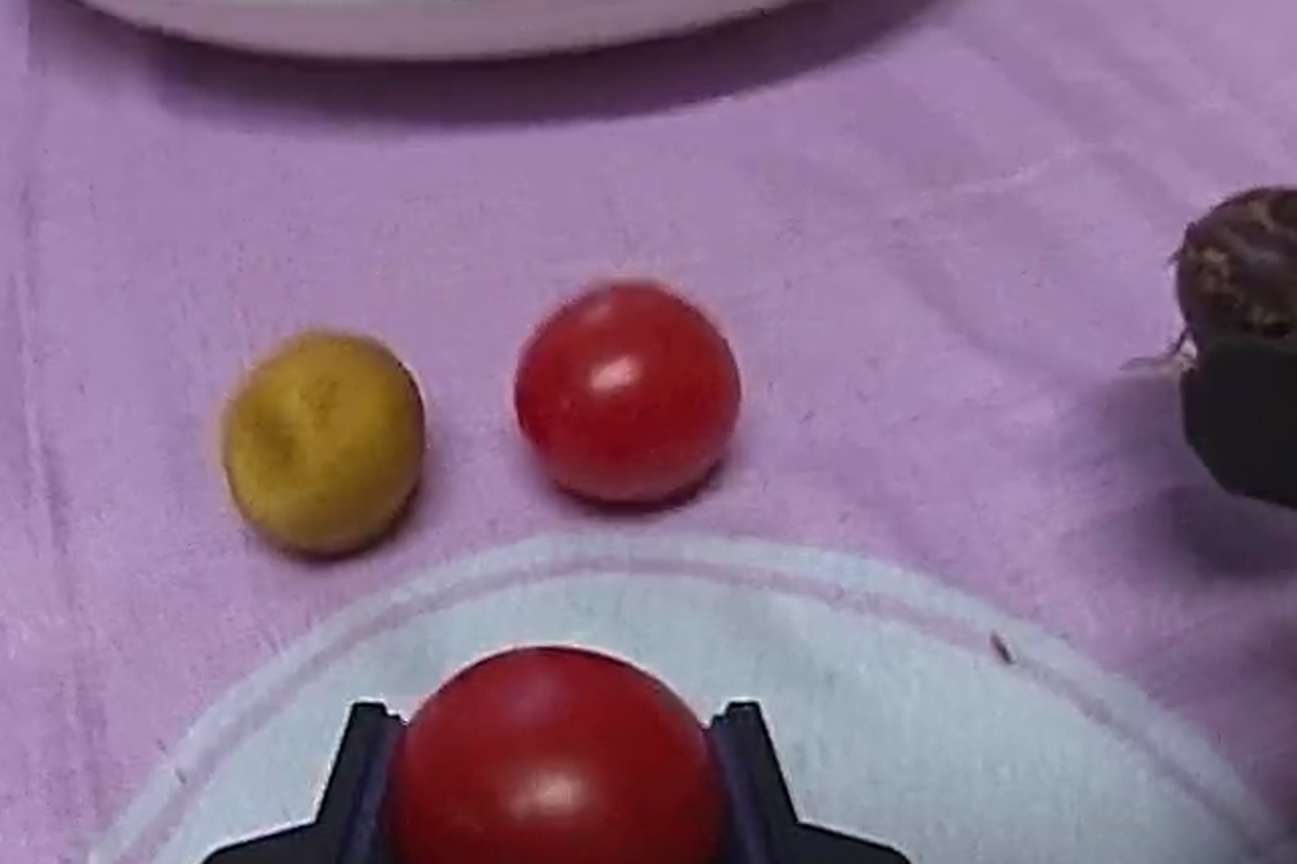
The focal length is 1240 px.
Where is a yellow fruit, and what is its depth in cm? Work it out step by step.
Location: (327, 417)
Endpoints: (322, 333), (322, 556)
Span in the image = 556 - 333 = 223 px
Real span ≈ 2.8 cm
Distance = focal length · real span / span in the image = 1240 · 2.8 / 223 = 15.6 cm
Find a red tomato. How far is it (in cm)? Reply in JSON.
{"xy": [550, 782], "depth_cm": 10.0}
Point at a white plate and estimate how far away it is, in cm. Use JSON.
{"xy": [484, 9], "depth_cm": 19.4}
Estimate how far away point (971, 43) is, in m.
0.236
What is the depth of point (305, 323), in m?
0.188
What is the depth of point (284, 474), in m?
0.148
